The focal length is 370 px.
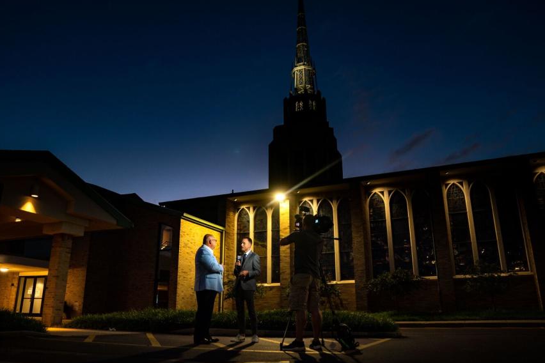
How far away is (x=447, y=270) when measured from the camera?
61.4 ft

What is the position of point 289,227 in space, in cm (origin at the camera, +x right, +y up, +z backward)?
(107, -293, -2320)

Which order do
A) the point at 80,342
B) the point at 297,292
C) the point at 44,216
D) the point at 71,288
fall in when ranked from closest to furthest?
the point at 297,292, the point at 80,342, the point at 44,216, the point at 71,288

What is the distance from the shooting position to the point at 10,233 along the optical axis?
15.7 m

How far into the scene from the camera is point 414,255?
66.3ft

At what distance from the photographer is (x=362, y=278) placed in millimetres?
19874

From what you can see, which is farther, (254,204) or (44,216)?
(254,204)

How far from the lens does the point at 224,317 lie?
10.9 m

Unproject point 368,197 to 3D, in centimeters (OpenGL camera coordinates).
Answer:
(577, -99, -2222)

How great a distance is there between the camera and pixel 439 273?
18.9 metres

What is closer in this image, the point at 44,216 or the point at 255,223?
the point at 44,216

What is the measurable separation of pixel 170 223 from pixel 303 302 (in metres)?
15.3

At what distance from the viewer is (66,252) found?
13.7 m

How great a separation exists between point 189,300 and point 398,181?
13456 millimetres

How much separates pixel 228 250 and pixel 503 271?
15.4 metres

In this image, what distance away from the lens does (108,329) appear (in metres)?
12.3

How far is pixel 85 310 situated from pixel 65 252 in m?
5.06

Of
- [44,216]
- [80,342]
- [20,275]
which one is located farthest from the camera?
[20,275]

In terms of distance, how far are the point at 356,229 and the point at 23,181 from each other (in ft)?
52.3

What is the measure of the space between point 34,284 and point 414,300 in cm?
2176

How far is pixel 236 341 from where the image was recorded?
736cm

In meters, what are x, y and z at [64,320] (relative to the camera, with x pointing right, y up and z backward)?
(-9.18, -6.14, -16.24)

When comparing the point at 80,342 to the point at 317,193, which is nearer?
the point at 80,342
